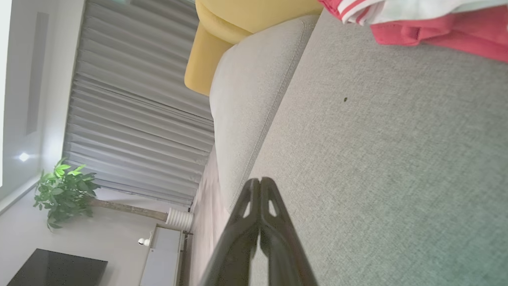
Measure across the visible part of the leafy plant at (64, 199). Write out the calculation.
True span ≈ 72.5 cm
Edges: (57, 228), (72, 169)
Apparent span = sqrt((72 - 57)^2 + (228 - 169)^2) = 61 px
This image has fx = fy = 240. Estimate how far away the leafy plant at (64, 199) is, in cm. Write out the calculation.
Distance from the camera = focal length * true span / apparent span = 240 * 72.5 / 61 = 285.2 cm
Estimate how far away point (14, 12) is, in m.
2.19
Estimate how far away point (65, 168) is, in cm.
301.5
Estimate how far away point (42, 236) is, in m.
2.66
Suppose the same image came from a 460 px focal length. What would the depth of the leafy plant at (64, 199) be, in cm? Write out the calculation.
Distance from the camera = focal length * true span / apparent span = 460 * 72.5 / 61 = 546.7 cm
